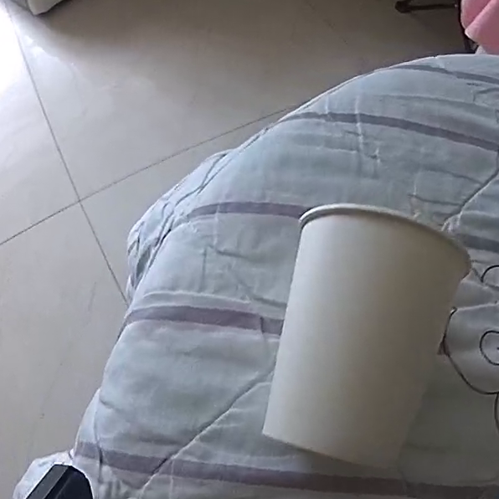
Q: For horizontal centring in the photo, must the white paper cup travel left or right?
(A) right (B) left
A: B
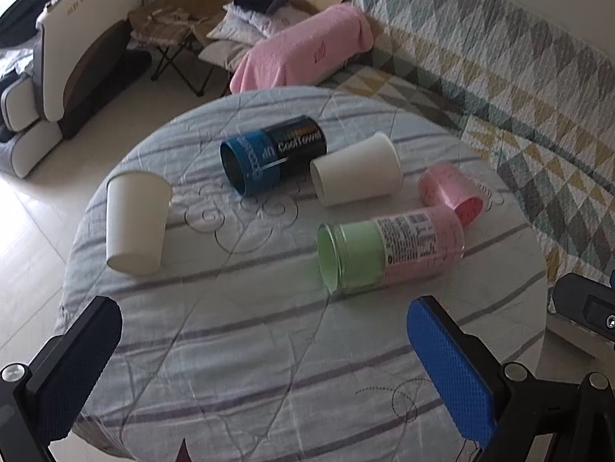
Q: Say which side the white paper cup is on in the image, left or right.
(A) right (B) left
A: B
